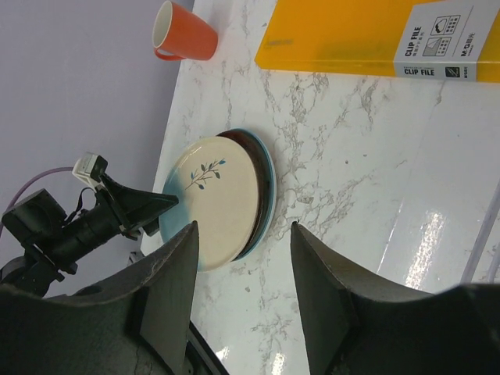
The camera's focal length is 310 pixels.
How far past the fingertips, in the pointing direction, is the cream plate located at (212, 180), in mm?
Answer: 238
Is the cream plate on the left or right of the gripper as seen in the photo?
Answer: left
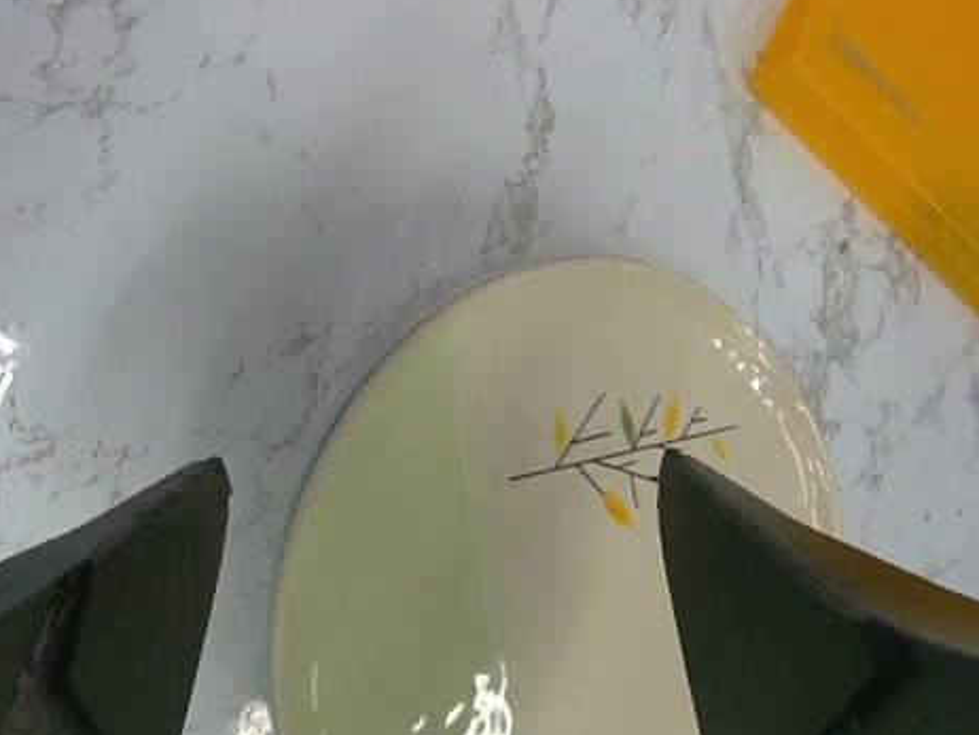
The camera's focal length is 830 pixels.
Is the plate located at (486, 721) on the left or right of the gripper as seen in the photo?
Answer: right
